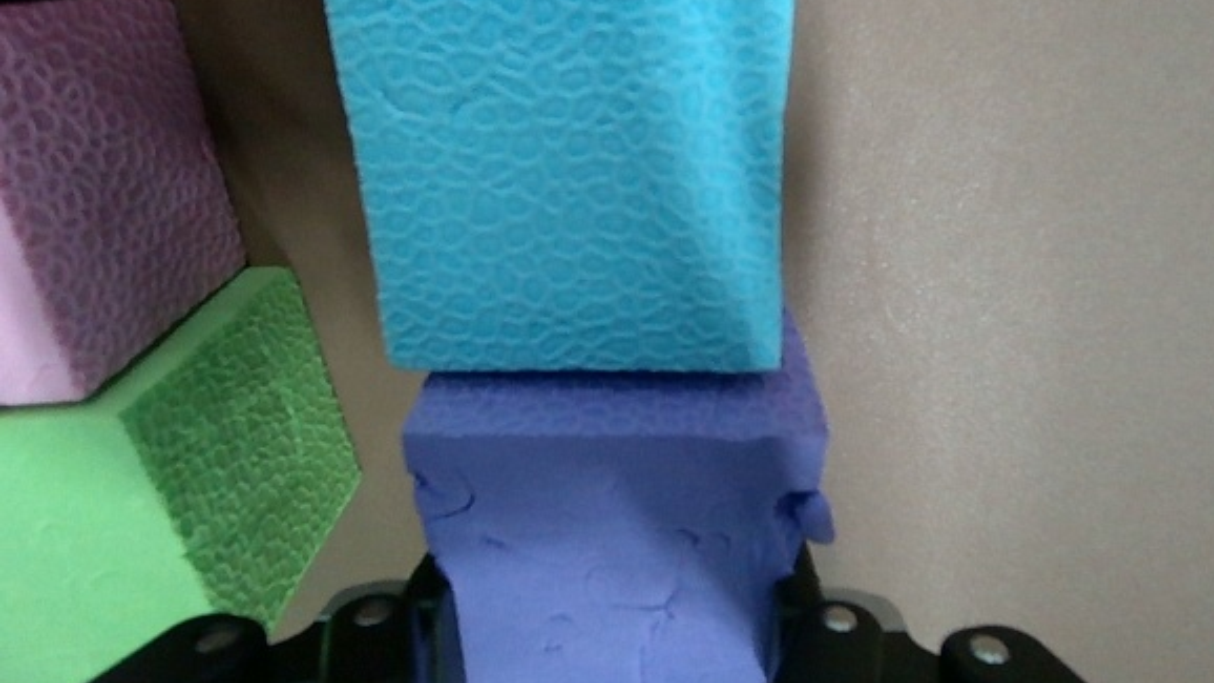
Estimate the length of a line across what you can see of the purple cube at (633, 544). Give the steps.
True size ~ 6.0 cm
Edges: (450, 578), (828, 510)
Size in pixels = sqrt((828 - 450)**2 + (578 - 510)**2) = 384 px
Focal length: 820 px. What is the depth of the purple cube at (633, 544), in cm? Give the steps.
Distance = focal length * true size / size in pixels = 820 * 6.0 / 384 = 12.8 cm
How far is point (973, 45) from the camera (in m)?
0.155
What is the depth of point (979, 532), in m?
0.198
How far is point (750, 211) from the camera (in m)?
0.107
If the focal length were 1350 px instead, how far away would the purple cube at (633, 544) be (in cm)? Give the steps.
Distance = focal length * true size / size in pixels = 1350 * 6.0 / 384 = 21.1 cm
